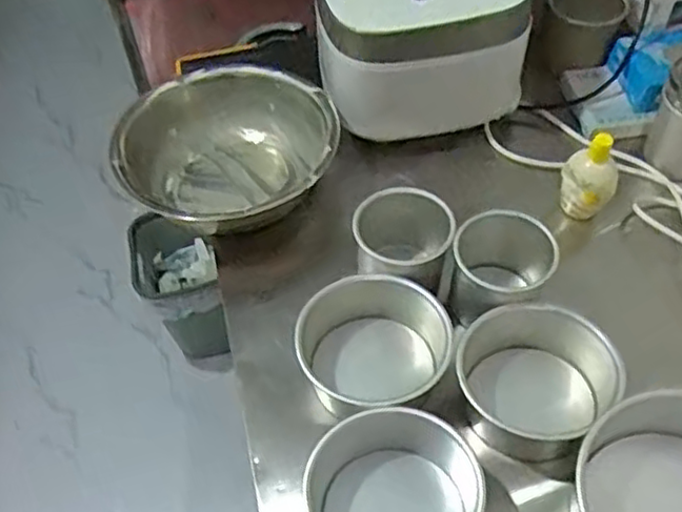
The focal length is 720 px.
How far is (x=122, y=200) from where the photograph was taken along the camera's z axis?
1921 millimetres

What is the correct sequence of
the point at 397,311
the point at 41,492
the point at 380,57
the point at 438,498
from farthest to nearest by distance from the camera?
1. the point at 41,492
2. the point at 380,57
3. the point at 397,311
4. the point at 438,498

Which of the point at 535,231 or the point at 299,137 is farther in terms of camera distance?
the point at 299,137

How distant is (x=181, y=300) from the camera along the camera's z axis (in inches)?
55.04

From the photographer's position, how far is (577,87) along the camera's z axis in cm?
103.3

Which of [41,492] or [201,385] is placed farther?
[201,385]

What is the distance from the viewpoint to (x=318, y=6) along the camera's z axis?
877 millimetres

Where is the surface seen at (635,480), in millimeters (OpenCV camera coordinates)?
(282, 216, 675)

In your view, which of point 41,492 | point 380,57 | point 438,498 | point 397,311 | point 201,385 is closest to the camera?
point 438,498

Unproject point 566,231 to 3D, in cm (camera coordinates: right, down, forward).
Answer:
(31.5, -3.3, 101.2)

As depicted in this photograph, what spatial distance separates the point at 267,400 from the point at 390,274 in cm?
19.6

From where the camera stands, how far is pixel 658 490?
2.187 feet

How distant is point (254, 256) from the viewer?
38.40 inches

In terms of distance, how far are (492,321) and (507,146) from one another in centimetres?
35.2

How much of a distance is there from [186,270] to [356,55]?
775 millimetres

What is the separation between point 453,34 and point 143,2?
2.905ft

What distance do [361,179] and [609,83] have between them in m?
0.36

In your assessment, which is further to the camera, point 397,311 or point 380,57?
point 380,57

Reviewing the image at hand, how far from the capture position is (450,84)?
93.0 centimetres

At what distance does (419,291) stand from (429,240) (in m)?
0.12

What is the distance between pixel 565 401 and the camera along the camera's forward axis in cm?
73.4

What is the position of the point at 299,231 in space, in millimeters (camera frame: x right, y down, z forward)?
(-56, -32, 981)

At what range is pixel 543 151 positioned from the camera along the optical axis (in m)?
1.02
